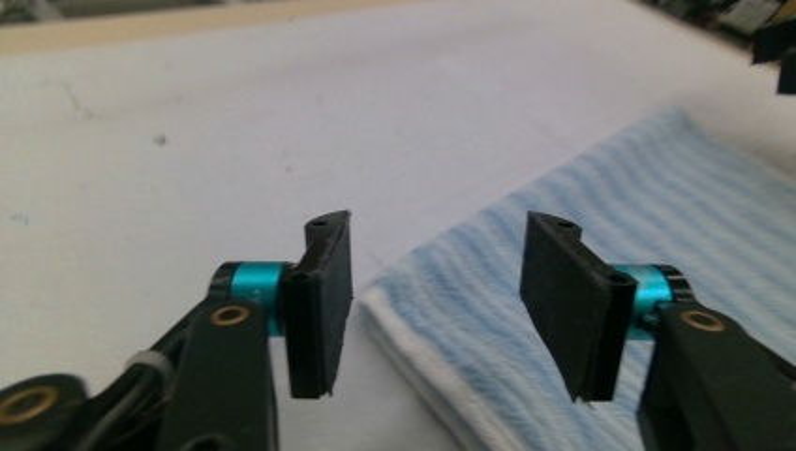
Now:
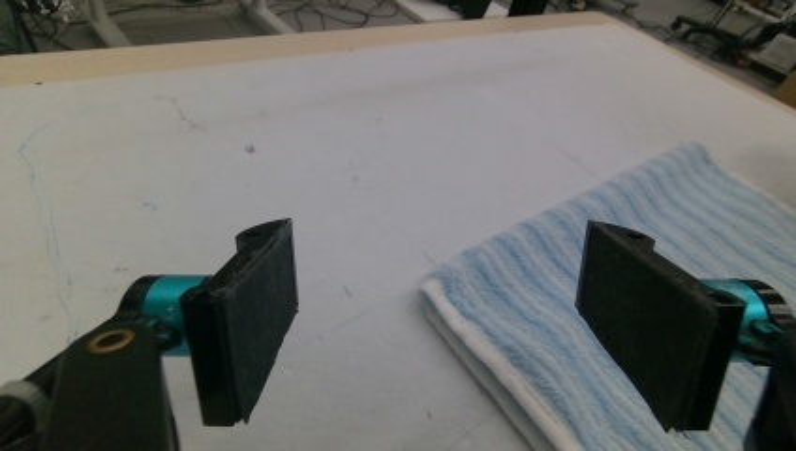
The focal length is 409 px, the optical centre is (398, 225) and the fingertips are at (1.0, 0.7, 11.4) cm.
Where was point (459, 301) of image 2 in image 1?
[409, 312]
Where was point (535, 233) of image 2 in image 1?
[500, 222]
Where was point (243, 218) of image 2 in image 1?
[144, 227]
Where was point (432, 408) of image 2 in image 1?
out of view
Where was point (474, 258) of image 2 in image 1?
[426, 257]
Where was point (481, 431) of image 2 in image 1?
out of view
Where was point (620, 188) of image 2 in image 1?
[596, 162]
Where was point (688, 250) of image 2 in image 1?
[675, 227]
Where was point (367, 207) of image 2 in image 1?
[301, 203]
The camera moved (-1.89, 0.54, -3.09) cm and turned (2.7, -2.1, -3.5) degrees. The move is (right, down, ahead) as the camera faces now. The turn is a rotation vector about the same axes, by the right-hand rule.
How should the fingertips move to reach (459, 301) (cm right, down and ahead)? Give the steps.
In image 1: (409, 312)
Lens distortion: small
With the camera's turn undone = (409, 312) rotated by (-2.7, 2.1, 3.5) degrees = (418, 333)
Parallax in x = 418 - 459 = -41 px
Pixels from centre = 418 - 398 = 20 px
Depth = (focal length × move right - pixels from centre × move ahead) / parallax = (409 × (-1.89) - 20 × (-3.09)) / (-41) = (-773.01 - (-61.8)) / (-41) = -711.21 / (-41) = 17.3 cm
Right of the camera = (x - centre x) × depth / focal length = (459 - 398) × 17.3 / 409 = 2.6 cm
Down from the camera = (y - centre y) × depth / focal length = (301 - 225) × 17.3 / 409 = 3.2 cm
From the fingertips = (right, down, depth) - fingertips = (2.6, 3.2, 17.3) - (1.0, 0.7, 11.4) = (1.6, 2.5, 5.9) cm
Is that point where the fingertips would close? no
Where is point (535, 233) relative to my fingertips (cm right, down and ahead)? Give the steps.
In image 1: (500, 222)
Lens distortion: small
With the camera's turn undone = (500, 222) rotated by (-2.7, 2.1, 3.5) degrees = (516, 248)
Parallax in x = 516 - 535 = -19 px
Pixels from centre = 516 - 398 = 118 px
Depth = (focal length × move right - pixels from centre × move ahead) / parallax = (409 × (-1.89) - 118 × (-3.09)) / (-19) = (-773.01 - (-364.62)) / (-19) = -408.39 / (-19) = 21.5 cm
Right of the camera = (x - centre x) × depth / focal length = (535 - 398) × 21.5 / 409 = 7.2 cm
Down from the camera = (y - centre y) × depth / focal length = (233 - 225) × 21.5 / 409 = 0.4 cm
From the fingertips = (right, down, depth) - fingertips = (7.2, 0.4, 21.5) - (1.0, 0.7, 11.4) = (6.2, -0.3, 10.1) cm
Is that point where the fingertips would close? no
